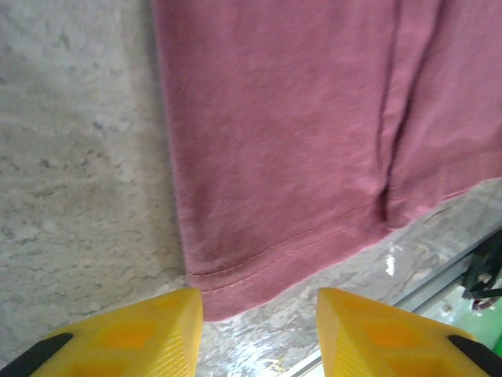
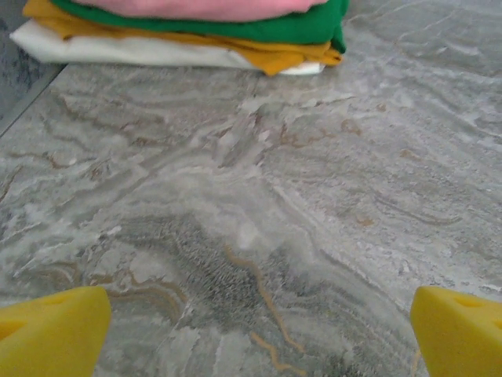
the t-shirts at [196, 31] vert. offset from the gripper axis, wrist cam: up by 79 millimeters
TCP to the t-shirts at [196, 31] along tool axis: 190 millimeters
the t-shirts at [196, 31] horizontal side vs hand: left
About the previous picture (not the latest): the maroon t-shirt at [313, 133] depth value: 103 millimeters
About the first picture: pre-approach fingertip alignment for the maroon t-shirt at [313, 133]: right by 18 millimeters / up by 44 millimeters
